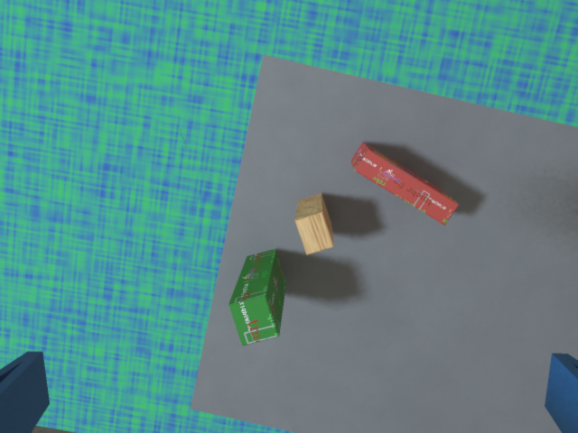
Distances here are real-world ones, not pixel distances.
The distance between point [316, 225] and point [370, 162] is 57 mm.
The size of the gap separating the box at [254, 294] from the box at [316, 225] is 30 mm.
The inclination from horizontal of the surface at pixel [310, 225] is 0 deg.
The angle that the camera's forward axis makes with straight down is 14 deg.
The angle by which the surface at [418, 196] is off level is 0 deg.
